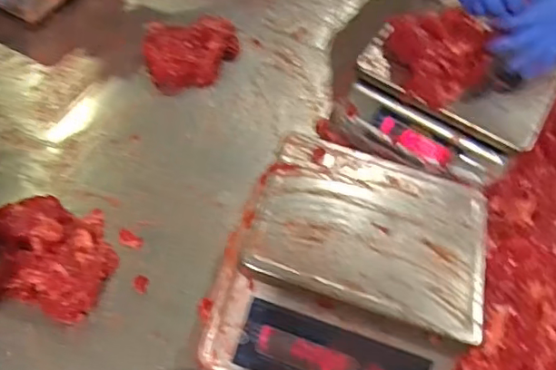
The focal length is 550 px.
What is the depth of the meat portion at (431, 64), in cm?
69.6
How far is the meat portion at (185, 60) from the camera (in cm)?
82.7
